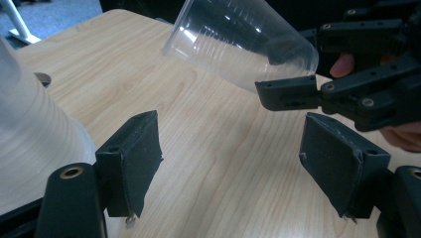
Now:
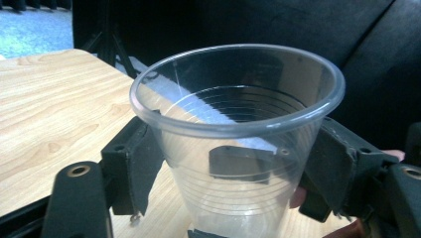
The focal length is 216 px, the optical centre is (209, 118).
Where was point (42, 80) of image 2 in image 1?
[99, 40]
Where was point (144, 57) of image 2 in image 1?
[169, 15]
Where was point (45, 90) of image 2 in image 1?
[105, 47]
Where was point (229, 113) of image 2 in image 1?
[275, 4]
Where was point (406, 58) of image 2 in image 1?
out of view
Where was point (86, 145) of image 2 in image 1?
[150, 81]
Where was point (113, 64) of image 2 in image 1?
hidden
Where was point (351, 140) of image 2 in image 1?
on the gripper
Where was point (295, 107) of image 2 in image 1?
out of view
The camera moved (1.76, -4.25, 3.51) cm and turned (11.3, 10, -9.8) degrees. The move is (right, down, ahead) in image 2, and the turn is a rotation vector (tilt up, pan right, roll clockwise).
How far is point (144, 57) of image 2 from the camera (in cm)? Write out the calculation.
Same point in image 1: (169, 15)
Lens distortion: small
Corrected for the turn = (169, 15) rotated by (-11.3, -10, 9.8) degrees = (147, 52)
Shift in y = 52 - 57 = -5 px, too small to triangulate
Depth by eye ≈ 140.9 cm
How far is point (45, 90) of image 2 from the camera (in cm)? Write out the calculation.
Same point in image 1: (105, 47)
Lens distortion: small
Corrected for the turn = (105, 47) rotated by (-11.3, -10, 9.8) degrees = (73, 67)
Shift in x = 73 - 45 = 28 px
Pixels from centre = 73 - 209 = -136 px
Depth = (focal length · move right - pixels from centre · move ahead) / shift = (216 · 1.76 - (-136) · 3.51) / 28 = (380.16 - (-477.36)) / 28 = 857.52 / 28 = 30.6 cm
